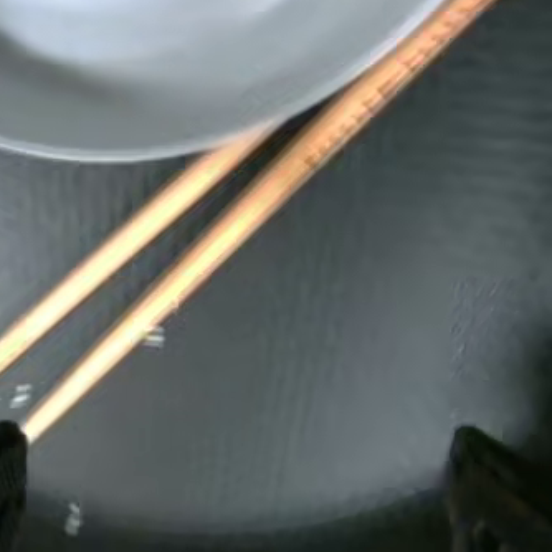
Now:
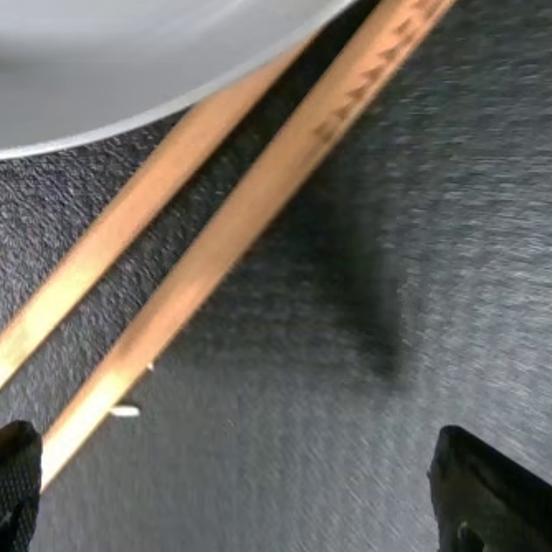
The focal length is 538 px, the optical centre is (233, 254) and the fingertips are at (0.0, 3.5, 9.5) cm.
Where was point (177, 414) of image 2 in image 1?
[189, 344]
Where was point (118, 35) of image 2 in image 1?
[168, 86]
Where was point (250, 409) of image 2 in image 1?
[244, 342]
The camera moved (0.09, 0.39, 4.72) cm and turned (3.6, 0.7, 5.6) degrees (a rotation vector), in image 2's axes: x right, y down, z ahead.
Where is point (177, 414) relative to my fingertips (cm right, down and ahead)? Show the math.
Match in image 1: (189, 344)
Lens distortion: small
Corrected for the turn = (189, 344) rotated by (-3.6, -0.7, -5.6) degrees = (193, 383)
Parallax in y = 383 - 414 = -31 px
Pixels from centre = 383 - 254 = 129 px
Depth = (focal length * move down - pixels from centre * move ahead) / parallax = (538 * 0.39 - 129 * 4.72) / (-31) = (209.82 - 608.88) / (-31) = -399.06 / (-31) = 12.9 cm
Right of the camera = (x - centre x) * depth / focal length = (177 - 233) * 12.9 / 538 = -1.3 cm
Down from the camera = (y - centre y) * depth / focal length = (414 - 254) * 12.9 / 538 = 3.8 cm
From the fingertips = (right, down, depth) - fingertips = (-1.3, 3.8, 12.9) - (0.0, 3.5, 9.5) = (-1.3, 0.3, 3.4) cm
Between the fingers? no
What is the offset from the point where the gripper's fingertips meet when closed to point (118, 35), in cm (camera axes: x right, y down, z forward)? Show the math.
Match in image 1: (168, 86)
Lens distortion: small
Corrected for the turn = (168, 86) rotated by (-3.6, -0.7, -5.6) degrees = (148, 129)
Parallax in y = 129 - 35 = 94 px
Pixels from centre = 129 - 254 = -125 px
Depth = (focal length * move down - pixels from centre * move ahead) / parallax = (538 * 0.39 - (-125) * 4.72) / 94 = (209.82 - (-590)) / 94 = 799.82 / 94 = 8.5 cm
Right of the camera = (x - centre x) * depth / focal length = (118 - 233) * 8.5 / 538 = -1.8 cm
Down from the camera = (y - centre y) * depth / focal length = (35 - 254) * 8.5 / 538 = -3.5 cm
From the fingertips = (right, down, depth) - fingertips = (-1.8, -3.5, 8.5) - (0.0, 3.5, 9.5) = (-1.8, -7.0, -1.0) cm
Between the fingers? no
